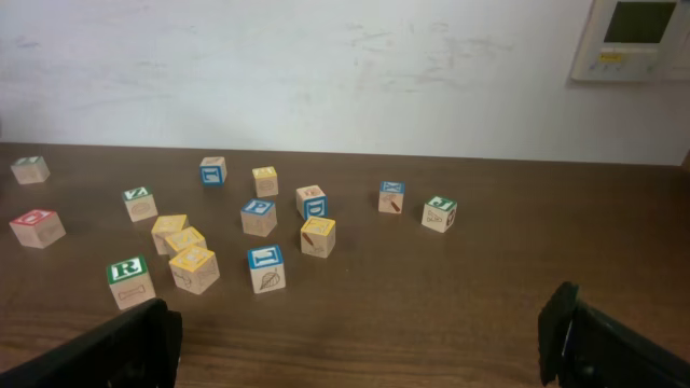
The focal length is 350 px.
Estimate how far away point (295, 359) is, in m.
0.273
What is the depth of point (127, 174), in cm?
54.9
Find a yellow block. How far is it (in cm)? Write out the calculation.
Position in the image: (319, 225)
Endpoints: (305, 223), (331, 228)
Size in the image = √((331 − 305)² + (228 − 223)²) = 26 px
Physical size ≈ 2.8 cm
Depth = focal length × physical size / size in the image = 350 × 2.8 / 26 = 37.7 cm
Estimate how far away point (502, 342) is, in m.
0.290
